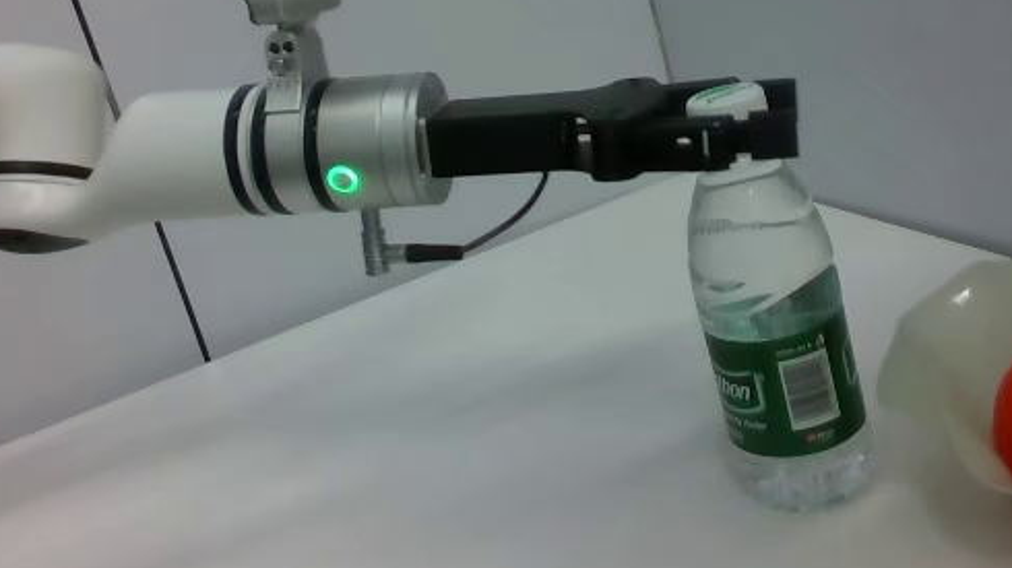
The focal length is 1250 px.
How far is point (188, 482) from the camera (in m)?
0.703
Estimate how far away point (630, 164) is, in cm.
50.3
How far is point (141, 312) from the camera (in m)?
0.864
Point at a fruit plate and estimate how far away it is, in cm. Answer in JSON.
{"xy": [957, 339], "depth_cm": 55.1}
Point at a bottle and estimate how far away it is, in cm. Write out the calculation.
Pixel: (765, 281)
Edge pixels: (739, 160), (812, 508)
Apparent size = √((812 - 739)² + (508 - 160)²) = 356 px
Real size ≈ 15.1 cm
Distance = focal length × real size / apparent size = 1250 × 15.1 / 356 = 53.0 cm
